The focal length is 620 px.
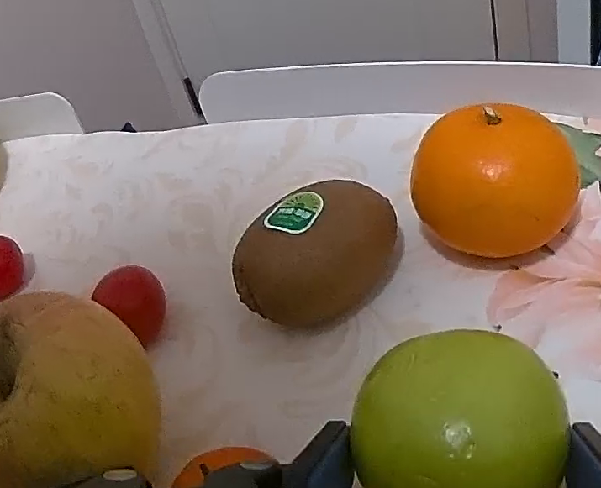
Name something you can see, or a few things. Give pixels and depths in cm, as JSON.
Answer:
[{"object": "kiwi", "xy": [317, 250], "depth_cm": 20.5}]

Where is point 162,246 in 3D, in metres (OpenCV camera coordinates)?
(-0.064, 0.001, 0.287)

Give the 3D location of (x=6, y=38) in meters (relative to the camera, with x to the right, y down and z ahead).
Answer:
(-0.602, -0.402, 1.098)

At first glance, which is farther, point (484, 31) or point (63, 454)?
point (484, 31)

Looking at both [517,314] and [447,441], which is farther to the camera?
[517,314]

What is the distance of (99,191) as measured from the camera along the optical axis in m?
0.339

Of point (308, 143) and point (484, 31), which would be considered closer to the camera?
point (308, 143)

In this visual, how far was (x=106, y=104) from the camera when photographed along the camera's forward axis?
1378 millimetres

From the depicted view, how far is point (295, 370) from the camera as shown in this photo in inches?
8.37

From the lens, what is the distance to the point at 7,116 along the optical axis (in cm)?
41.1

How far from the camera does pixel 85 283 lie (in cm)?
28.6

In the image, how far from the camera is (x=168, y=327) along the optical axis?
246 mm

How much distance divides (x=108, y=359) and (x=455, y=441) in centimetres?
10.0

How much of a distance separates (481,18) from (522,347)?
113.2 centimetres

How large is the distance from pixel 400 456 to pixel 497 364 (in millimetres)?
27

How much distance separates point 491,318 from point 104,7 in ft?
4.458

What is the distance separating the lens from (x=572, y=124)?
0.810 feet

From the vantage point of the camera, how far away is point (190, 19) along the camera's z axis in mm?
1392
